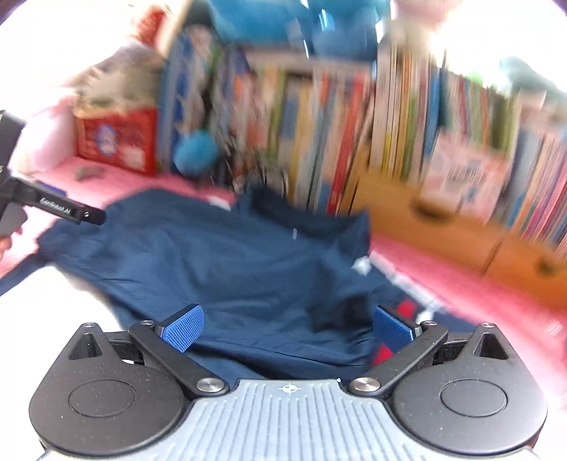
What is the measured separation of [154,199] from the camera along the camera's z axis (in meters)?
0.317

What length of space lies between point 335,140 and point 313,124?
0.145 feet

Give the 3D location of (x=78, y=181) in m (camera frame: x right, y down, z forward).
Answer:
(-0.424, -0.126, 0.397)

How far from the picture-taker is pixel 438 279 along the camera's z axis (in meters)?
0.317

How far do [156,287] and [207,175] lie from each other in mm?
295

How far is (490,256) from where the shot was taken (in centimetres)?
32.0

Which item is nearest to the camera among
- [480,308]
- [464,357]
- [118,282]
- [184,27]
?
[464,357]

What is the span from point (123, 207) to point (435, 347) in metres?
0.353

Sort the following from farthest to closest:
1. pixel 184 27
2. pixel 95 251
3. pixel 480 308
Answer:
pixel 184 27
pixel 480 308
pixel 95 251

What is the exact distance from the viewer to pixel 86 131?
0.483 m

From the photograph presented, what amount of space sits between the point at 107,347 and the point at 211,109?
0.437m

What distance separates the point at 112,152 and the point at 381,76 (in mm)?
571

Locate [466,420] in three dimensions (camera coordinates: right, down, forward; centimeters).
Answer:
(3.7, 3.7, 3.7)

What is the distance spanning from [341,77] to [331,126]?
81 mm

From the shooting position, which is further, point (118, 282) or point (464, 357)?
point (118, 282)

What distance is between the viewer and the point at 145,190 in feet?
1.133

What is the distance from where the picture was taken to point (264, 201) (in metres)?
0.368

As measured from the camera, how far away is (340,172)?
1.224 feet

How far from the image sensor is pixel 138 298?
0.166 m

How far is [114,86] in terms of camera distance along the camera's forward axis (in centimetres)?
34.3

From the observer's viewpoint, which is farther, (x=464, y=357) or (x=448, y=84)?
(x=448, y=84)

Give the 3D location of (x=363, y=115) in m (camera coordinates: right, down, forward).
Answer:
(0.108, -0.188, 0.344)

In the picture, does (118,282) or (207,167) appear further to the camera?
(207,167)
